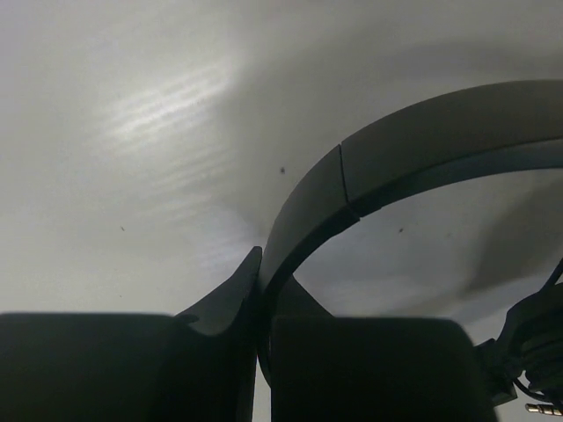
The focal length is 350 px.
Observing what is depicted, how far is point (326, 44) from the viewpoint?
0.410 ft

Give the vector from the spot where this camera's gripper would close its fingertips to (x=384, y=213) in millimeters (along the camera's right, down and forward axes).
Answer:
(53, -17, 8)

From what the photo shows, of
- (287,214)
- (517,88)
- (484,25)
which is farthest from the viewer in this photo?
(484,25)

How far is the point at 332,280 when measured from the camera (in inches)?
6.87

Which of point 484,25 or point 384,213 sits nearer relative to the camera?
point 484,25

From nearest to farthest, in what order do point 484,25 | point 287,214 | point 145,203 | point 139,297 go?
point 287,214 < point 484,25 < point 145,203 < point 139,297

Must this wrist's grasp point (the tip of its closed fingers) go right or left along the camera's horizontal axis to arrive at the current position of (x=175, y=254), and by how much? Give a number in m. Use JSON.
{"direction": "left", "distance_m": 0.045}

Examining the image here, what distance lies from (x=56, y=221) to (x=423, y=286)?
7.11 inches

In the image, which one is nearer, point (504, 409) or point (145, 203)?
point (145, 203)

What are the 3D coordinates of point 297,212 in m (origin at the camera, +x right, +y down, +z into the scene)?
(0.004, 0.000, 0.087)

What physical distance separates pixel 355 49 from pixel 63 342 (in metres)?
0.13

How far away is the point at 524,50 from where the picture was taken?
126 mm

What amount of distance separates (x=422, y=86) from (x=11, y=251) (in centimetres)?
19.9

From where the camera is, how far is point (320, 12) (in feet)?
0.40

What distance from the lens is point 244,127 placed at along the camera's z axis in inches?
5.46

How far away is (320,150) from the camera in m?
0.14

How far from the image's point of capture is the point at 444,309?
184 mm

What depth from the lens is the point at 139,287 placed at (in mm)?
175

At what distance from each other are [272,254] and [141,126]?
0.274 feet

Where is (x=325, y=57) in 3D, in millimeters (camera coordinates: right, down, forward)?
(16, -58, 127)

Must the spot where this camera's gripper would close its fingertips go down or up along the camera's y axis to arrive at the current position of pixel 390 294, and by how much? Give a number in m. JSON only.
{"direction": "down", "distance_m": 0.025}

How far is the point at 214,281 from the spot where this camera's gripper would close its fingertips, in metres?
0.04

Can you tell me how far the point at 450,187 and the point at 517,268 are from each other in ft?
0.21

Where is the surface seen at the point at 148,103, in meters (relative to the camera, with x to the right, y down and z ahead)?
(-0.052, -0.043, 0.134)

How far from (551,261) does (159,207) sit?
0.19 metres

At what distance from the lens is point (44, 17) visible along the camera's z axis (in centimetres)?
12.0

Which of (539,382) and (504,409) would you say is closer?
(539,382)
